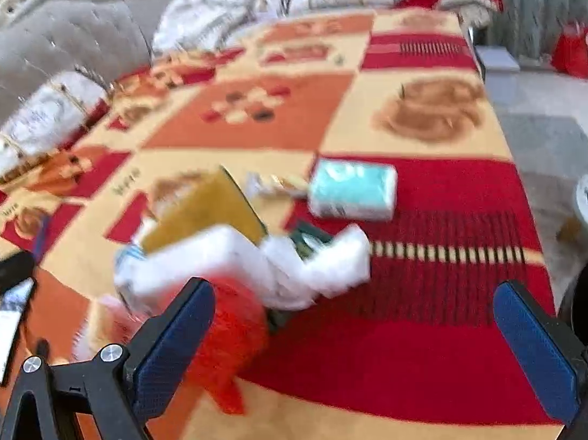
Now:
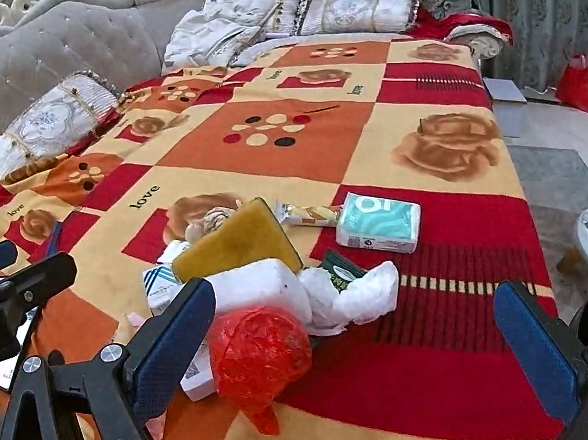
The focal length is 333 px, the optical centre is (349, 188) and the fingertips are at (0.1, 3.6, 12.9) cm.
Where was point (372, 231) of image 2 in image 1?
[343, 198]
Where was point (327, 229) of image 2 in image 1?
[301, 200]
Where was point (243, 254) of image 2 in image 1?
[205, 226]
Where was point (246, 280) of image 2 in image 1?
[200, 250]
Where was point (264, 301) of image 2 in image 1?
[213, 269]
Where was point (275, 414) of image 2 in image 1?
[240, 393]
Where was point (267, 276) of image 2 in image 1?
[217, 244]
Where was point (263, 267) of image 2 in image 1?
[214, 235]
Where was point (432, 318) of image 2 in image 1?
[410, 288]
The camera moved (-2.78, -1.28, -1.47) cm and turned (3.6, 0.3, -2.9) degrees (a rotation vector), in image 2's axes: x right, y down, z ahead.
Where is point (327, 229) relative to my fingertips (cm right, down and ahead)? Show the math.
Match in image 1: (301, 200)
Lens distortion: small
Corrected for the turn = (301, 200) rotated by (-3.6, -0.3, 2.9) degrees = (298, 219)
Shift in x = 298 − 327 = -29 px
Pixels from centre = 298 − 349 = -51 px
Depth = (focal length × move right − pixels from centre × move ahead) / shift = (333 × (-2.78) − (-51) × (-1.47)) / (-29) = (-925.74 − 74.97) / (-29) = -1000.71 / (-29) = 34.5 cm
Right of the camera = (x − centre x) × depth / focal length = (327 − 349) × 34.5 / 333 = -2.3 cm
Down from the camera = (y − centre y) × depth / focal length = (229 − 188) × 34.5 / 333 = 4.2 cm
Offset = (right, down, depth) − fingertips = (-2.3, 4.2, 34.5) − (0.1, 3.6, 12.9) = (-2.4, 0.6, 21.6) cm
Would closing now pinch that exact spot? no
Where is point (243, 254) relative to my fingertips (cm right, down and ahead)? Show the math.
Match in image 1: (205, 226)
Lens distortion: too large to triangulate
Estimated depth ≈ 23.8 cm
Right of the camera ≈ -7.9 cm
Down from the camera ≈ 5.0 cm
Offset = (right, down, depth) − fingertips = (-7.9, 5.0, 23.8) − (0.1, 3.6, 12.9) = (-8.0, 1.4, 10.9) cm
Would closing now pinch that exact spot? no
